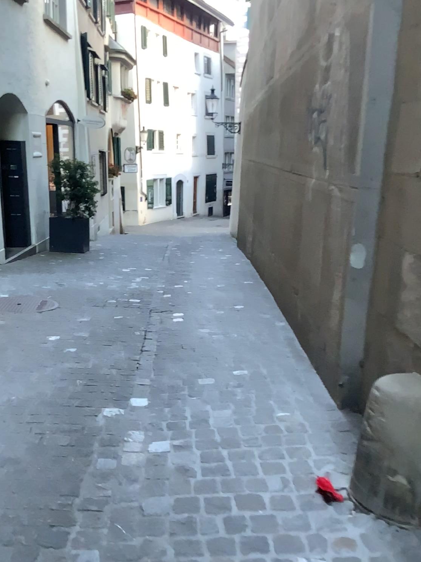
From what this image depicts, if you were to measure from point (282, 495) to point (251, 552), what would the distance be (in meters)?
0.38

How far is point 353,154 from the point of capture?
2994 mm

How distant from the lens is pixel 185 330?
15.8 feet

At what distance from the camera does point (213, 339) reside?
15.0 feet

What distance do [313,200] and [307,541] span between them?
2.57m

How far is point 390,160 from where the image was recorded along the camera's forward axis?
2.76m

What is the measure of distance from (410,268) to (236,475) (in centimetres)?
110

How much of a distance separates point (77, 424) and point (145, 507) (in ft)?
2.71

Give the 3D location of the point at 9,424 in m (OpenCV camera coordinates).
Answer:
(-0.98, 0.70, 2.91)

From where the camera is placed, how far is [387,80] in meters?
2.77

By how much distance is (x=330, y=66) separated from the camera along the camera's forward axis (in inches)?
134

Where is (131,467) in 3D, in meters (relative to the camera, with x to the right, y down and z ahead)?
(-0.33, 0.79, 2.55)

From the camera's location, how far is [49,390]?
3399mm

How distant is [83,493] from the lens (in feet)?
7.65

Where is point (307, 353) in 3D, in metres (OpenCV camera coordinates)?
(0.65, 0.49, 4.04)

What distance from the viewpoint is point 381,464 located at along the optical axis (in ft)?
7.11

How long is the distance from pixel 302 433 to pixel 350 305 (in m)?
0.68
